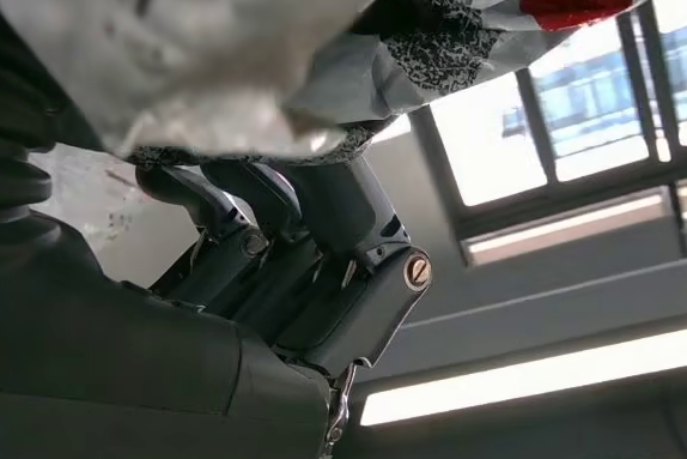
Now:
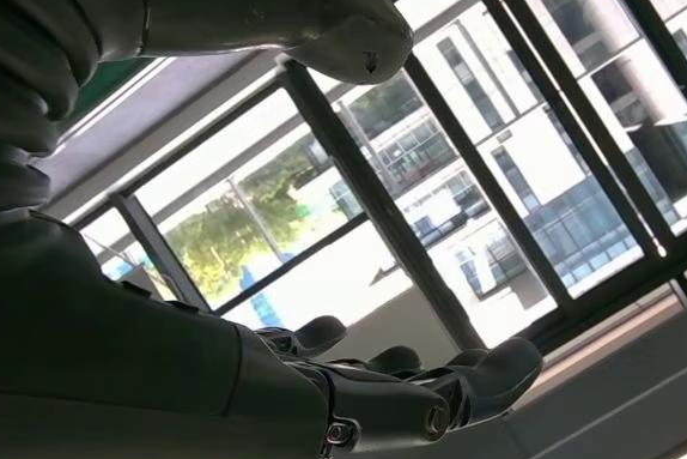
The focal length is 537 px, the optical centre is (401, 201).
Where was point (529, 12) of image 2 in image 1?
out of view
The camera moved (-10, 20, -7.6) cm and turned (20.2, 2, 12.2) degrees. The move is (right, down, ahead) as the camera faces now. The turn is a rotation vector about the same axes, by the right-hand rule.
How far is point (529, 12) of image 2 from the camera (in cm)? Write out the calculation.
Match in image 1: out of view, so can't triangulate
Depth by eye ≈ 288.3 cm
